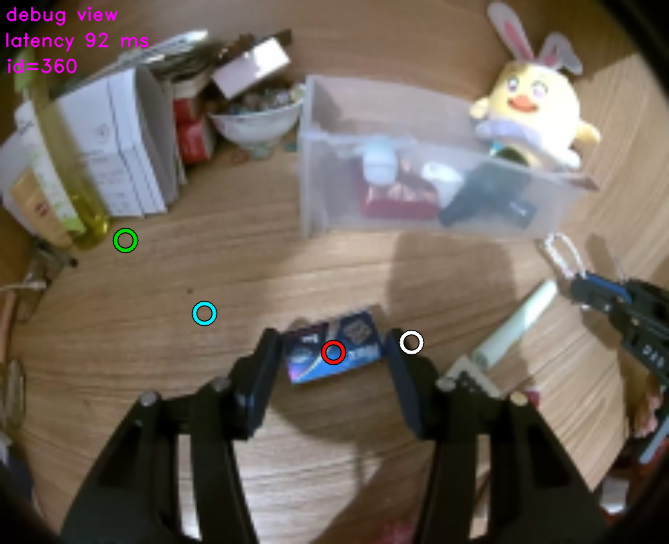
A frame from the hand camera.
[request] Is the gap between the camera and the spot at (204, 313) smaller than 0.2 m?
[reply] Yep
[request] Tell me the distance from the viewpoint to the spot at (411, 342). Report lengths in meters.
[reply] ~0.138 m
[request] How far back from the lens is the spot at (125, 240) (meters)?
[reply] ~0.167 m
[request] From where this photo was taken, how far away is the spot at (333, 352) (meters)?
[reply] ~0.119 m
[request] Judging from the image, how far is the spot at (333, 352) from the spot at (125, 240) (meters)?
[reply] ~0.199 m
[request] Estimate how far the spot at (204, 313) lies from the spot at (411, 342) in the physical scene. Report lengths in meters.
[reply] ~0.123 m
